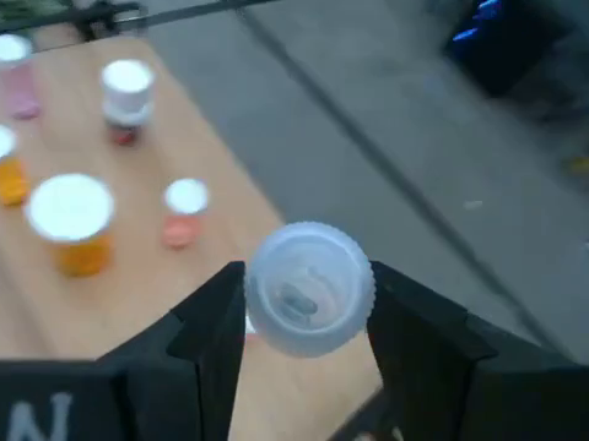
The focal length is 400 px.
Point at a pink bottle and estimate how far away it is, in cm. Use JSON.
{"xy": [5, 49], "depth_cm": 27.7}
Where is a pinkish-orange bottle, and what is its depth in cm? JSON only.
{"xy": [185, 191], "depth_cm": 26.5}
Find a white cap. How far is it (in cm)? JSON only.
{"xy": [68, 210], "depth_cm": 22.8}
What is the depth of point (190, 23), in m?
1.87
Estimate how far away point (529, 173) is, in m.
2.04
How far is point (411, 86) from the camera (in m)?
2.12
